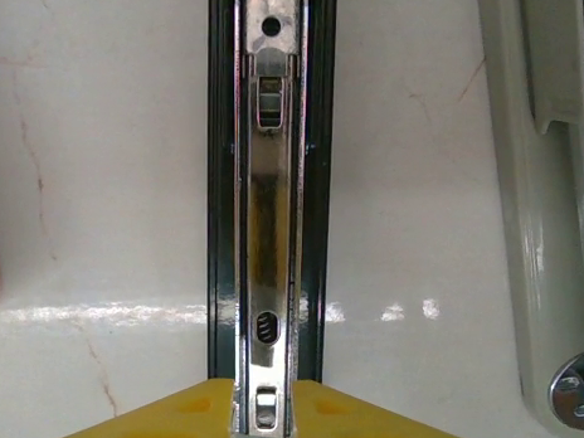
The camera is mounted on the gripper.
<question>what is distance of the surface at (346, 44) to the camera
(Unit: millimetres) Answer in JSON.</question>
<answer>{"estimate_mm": 132}</answer>
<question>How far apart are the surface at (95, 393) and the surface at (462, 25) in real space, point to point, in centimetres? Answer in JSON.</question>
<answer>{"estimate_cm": 15.8}</answer>
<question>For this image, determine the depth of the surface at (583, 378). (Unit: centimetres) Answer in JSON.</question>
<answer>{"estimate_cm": 15.2}</answer>
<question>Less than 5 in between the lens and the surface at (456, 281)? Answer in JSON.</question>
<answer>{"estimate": false}</answer>
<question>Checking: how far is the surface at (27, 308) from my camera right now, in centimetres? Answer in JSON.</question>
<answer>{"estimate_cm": 15.2}</answer>
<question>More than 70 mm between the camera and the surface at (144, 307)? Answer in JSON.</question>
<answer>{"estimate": true}</answer>
